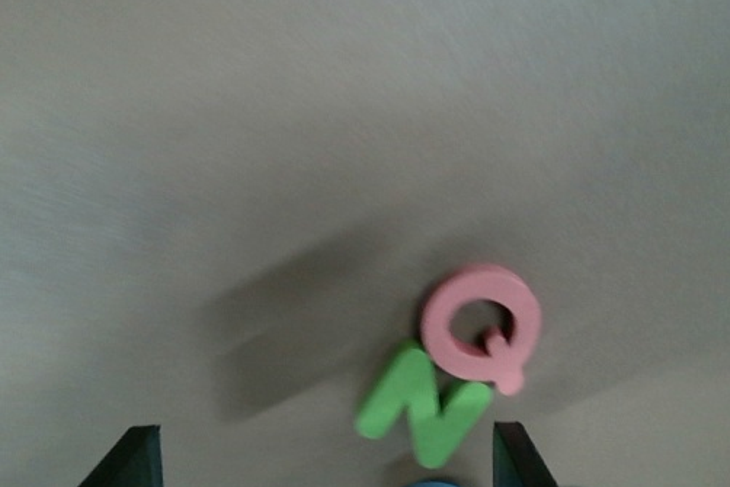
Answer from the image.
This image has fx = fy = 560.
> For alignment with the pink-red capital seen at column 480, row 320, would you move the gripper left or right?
To center on the pink-red capital seen at column 480, row 320, the arm must translate right.
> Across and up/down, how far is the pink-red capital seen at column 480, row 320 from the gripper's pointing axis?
To line the gripper up with the pink-red capital seen at column 480, row 320 in its own frame, it should move 4.5 centimetres to the right and 3.2 centimetres up.
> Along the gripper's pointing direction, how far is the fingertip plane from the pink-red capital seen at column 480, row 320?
Along the tool axis, the pink-red capital seen at column 480, row 320 sits beyond the tool tip by 0.5 centimetres.
